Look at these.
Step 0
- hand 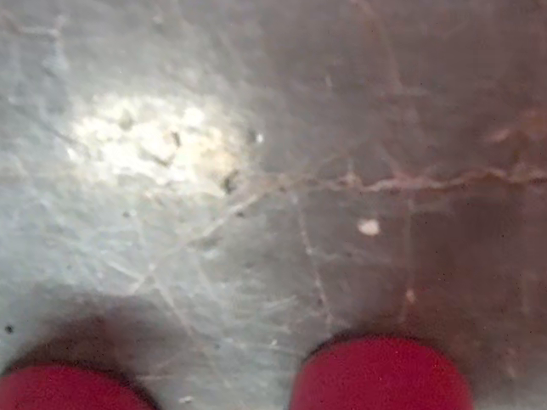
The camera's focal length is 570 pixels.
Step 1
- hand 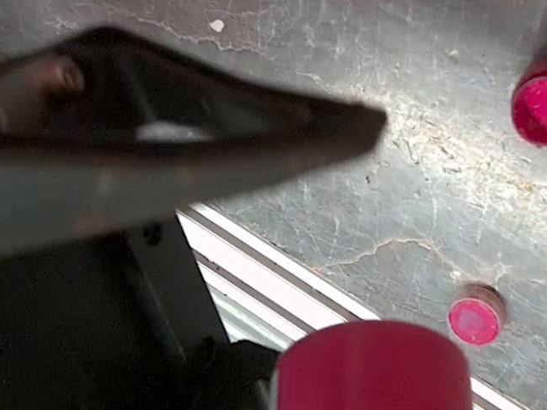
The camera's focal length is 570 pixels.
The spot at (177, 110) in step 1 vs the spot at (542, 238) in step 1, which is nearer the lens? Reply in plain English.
The nearer to the camera, of the spot at (177, 110) in step 1 and the spot at (542, 238) in step 1, is the spot at (177, 110) in step 1.
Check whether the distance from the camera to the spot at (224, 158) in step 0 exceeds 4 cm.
yes
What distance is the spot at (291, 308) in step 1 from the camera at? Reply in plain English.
The estimated depth of the spot at (291, 308) in step 1 from the camera is 40.5 cm.
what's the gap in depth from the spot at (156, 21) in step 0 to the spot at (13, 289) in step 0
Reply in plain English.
The depth of the spot at (13, 289) in step 0 exceeds that of the spot at (156, 21) in step 0 by 2.7 cm.
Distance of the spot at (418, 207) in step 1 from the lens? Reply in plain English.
The image puts the spot at (418, 207) in step 1 at a depth of 32.4 cm.
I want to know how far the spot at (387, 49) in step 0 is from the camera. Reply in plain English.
The spot at (387, 49) in step 0 is at a depth of 7.0 cm.
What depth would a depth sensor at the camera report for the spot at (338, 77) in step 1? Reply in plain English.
The range from the camera to the spot at (338, 77) in step 1 is 31.9 cm.
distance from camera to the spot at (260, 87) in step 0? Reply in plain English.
Relative to the camera, the spot at (260, 87) in step 0 sits at a depth of 7.6 cm.
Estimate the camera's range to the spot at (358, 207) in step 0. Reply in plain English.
The estimated depth of the spot at (358, 207) in step 0 from the camera is 8.3 cm.
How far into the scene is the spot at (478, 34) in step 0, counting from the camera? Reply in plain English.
From the lens, the spot at (478, 34) in step 0 is about 6.7 cm away.
